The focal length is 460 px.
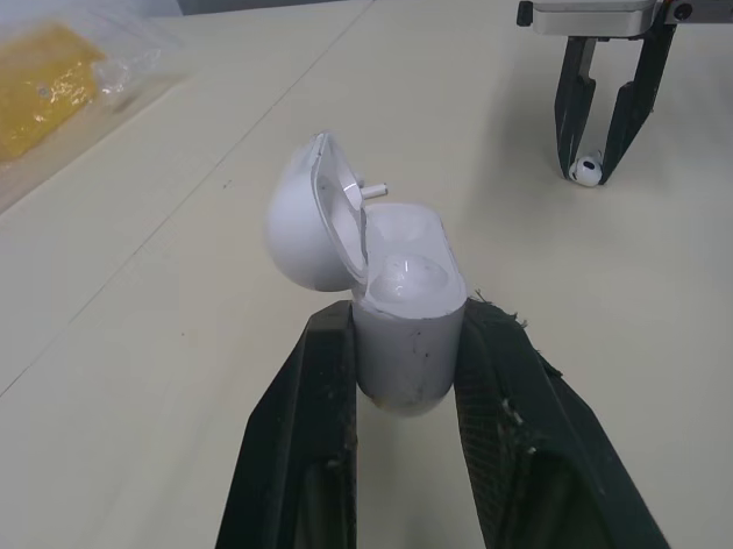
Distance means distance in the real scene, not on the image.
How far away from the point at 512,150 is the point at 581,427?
243mm

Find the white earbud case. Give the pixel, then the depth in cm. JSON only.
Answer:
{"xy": [407, 301], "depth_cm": 7.8}

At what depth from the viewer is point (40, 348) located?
0.768ft

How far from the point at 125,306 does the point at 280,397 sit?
21.2cm

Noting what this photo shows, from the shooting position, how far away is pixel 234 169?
0.33m

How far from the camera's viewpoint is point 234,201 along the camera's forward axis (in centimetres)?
29.8

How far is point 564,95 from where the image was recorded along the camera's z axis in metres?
0.23

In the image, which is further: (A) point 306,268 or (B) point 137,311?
(B) point 137,311

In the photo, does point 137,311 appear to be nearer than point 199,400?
No

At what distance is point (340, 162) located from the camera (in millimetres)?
98

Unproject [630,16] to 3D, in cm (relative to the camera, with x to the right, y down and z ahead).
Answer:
(10.2, -10.0, 17.6)

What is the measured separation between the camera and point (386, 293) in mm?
79

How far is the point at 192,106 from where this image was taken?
42.9 centimetres

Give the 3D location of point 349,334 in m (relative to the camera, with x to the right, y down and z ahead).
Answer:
(-0.003, 0.010, 0.077)

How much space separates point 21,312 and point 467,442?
279mm

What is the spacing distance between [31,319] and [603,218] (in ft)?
1.01

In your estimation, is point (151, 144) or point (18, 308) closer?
point (18, 308)

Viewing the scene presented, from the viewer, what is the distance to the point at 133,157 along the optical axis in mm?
376
